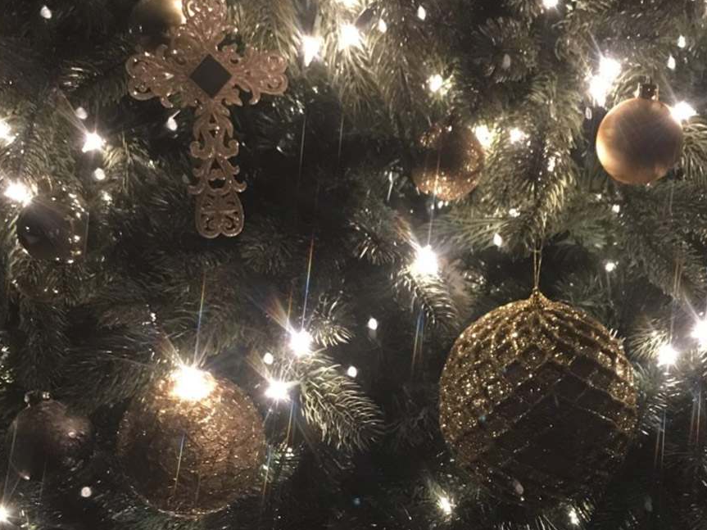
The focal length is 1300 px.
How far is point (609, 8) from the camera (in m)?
0.68
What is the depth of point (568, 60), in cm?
69.4
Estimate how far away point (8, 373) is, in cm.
79.1
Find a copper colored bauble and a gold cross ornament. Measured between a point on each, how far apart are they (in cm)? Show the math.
Copper colored bauble: pixel (537, 402), depth ≈ 63.8 cm
Gold cross ornament: pixel (210, 100), depth ≈ 68.7 cm
Gap in the image plane ≈ 22.6 cm
Depth gap = 68.7 − 63.8 = 4.9 cm
Total distance = √(gap in the image plane² + depth gap²) = √(22.6² + 4.9²) = 23.1 cm
